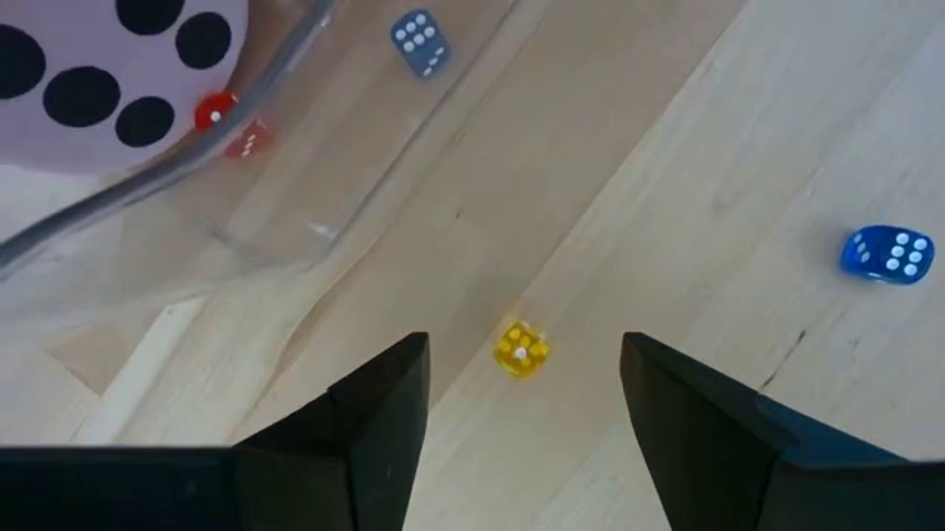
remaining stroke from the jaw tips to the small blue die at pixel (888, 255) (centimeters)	2.8
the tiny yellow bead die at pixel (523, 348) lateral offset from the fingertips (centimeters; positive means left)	-0.4
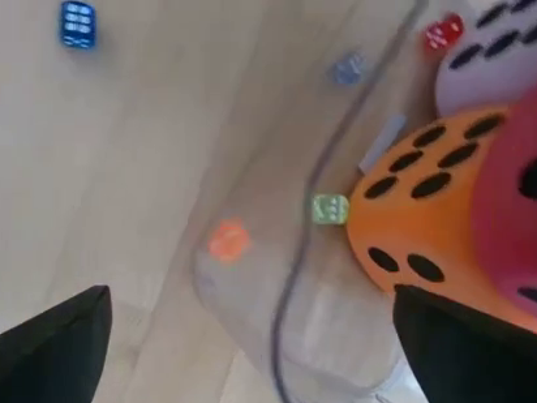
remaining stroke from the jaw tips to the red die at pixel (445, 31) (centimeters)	17.1
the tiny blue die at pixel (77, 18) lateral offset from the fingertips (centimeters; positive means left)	+6.8
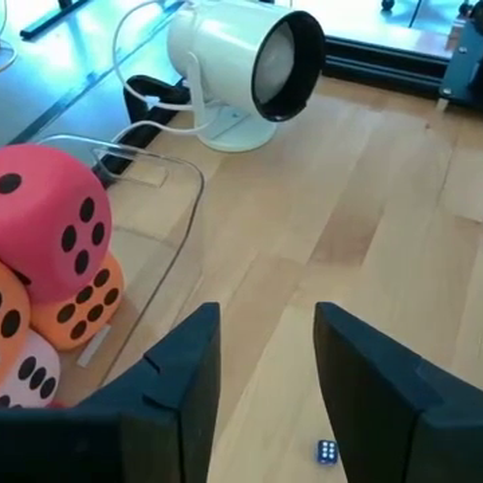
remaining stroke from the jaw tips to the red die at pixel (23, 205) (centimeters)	14.6
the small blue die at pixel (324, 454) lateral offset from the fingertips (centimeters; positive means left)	-6.2
